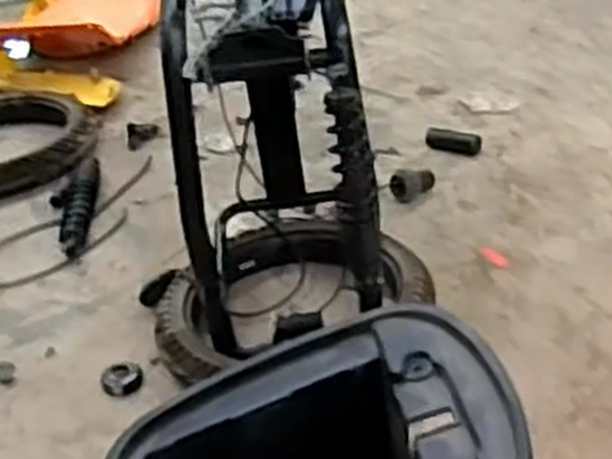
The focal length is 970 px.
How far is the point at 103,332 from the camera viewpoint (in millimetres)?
1381

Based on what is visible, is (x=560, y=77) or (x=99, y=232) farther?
(x=560, y=77)

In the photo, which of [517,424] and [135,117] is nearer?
[517,424]

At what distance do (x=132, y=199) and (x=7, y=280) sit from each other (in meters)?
0.281

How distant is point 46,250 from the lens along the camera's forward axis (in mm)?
1564

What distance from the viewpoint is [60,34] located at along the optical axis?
2.261 m

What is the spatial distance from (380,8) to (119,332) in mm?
1260

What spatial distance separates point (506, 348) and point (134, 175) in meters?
0.813

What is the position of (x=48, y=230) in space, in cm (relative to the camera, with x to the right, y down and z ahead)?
(-41.3, 0.1, 161.1)

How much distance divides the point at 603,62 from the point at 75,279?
1.137m

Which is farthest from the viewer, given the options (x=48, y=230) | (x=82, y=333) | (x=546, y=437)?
(x=48, y=230)

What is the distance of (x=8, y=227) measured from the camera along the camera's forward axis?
5.447 feet

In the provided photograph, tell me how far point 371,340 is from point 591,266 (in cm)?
70.3

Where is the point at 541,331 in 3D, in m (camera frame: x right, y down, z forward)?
(0.311, 0.135, 1.263)

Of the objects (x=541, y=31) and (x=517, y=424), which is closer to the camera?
(x=517, y=424)

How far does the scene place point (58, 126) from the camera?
1949 millimetres

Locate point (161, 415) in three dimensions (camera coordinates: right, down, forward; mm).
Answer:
(-115, 149, 793)

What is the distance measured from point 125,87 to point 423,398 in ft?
4.865

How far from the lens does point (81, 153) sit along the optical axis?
1.818 meters

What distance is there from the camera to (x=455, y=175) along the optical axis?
5.281ft

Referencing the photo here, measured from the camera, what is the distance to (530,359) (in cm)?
122.4

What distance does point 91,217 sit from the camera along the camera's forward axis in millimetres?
1644

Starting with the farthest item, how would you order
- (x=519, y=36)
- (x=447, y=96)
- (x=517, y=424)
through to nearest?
(x=519, y=36)
(x=447, y=96)
(x=517, y=424)
